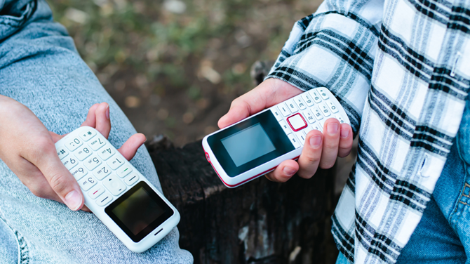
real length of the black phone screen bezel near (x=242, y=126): 5.4 centimetres.
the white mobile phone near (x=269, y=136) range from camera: 37.4 centimetres.
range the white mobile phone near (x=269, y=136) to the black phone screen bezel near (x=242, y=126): 2.2 centimetres.
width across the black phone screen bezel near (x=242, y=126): 3.4 centimetres.
